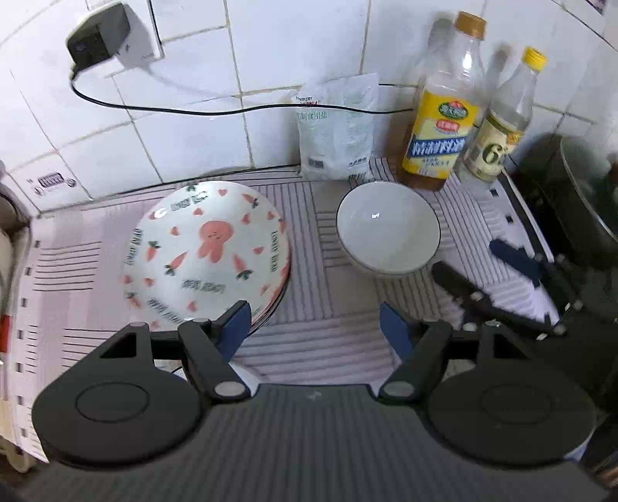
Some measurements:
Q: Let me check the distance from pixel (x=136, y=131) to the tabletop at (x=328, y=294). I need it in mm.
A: 328 mm
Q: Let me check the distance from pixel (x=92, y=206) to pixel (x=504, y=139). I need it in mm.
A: 633 mm
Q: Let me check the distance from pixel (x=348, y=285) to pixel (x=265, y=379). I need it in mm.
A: 141 mm
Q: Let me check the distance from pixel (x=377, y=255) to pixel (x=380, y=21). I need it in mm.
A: 275 mm
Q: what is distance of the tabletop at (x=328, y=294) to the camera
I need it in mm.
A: 324 mm
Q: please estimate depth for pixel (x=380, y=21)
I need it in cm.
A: 24.8 cm
